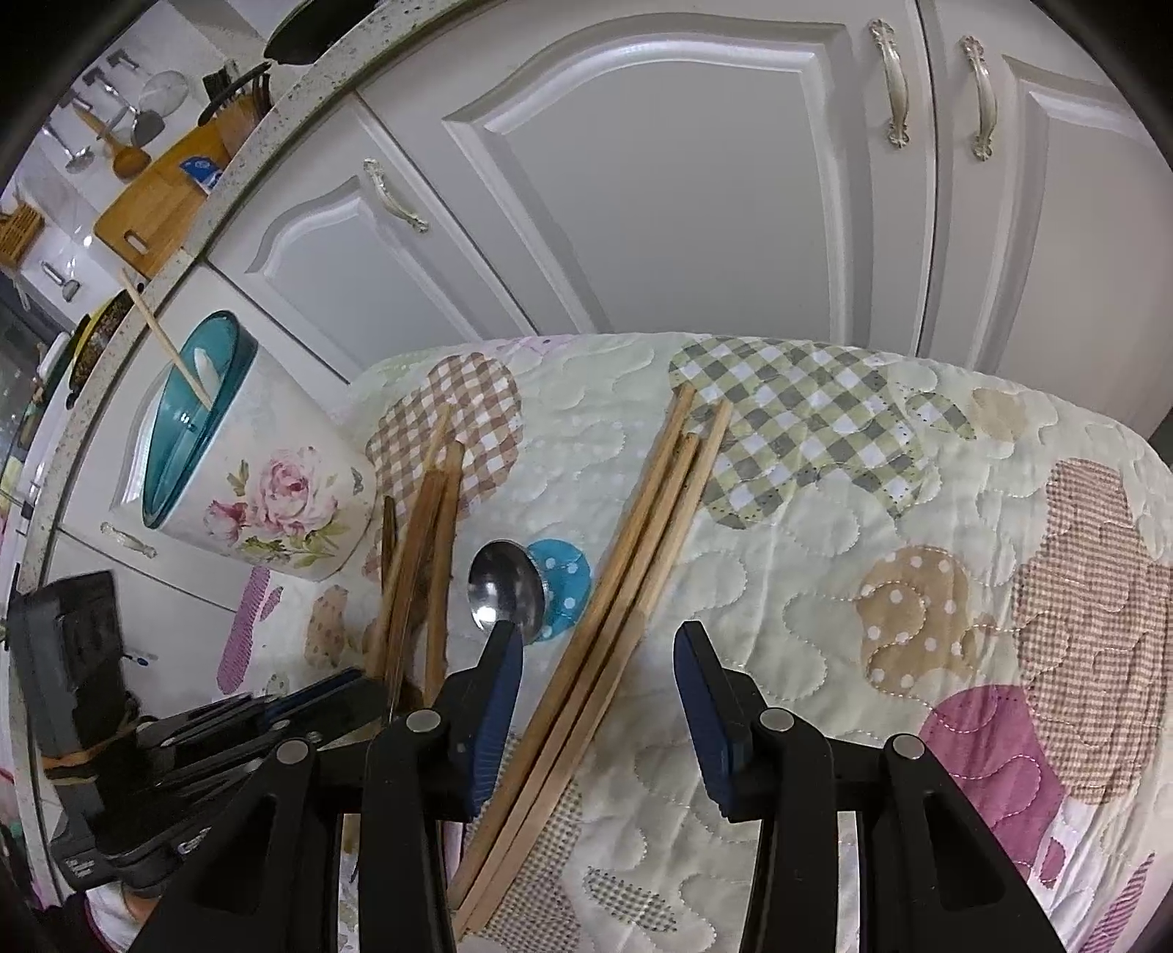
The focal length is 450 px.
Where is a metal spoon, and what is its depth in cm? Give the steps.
Location: (506, 590)
Edges: (468, 577), (546, 601)
Span in pixels = sqrt((546 - 468)^2 + (601 - 577)^2) = 82 px
Physical span ≈ 3.1 cm
Distance = focal length * physical span / span in pixels = 450 * 3.1 / 82 = 17.0 cm
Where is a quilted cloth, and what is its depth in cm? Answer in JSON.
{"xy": [930, 550], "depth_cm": 12.2}
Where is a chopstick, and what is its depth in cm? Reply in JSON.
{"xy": [495, 815], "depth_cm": 13.9}
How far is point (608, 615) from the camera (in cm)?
15.7
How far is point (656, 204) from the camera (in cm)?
31.6
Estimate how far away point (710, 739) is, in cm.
8.3
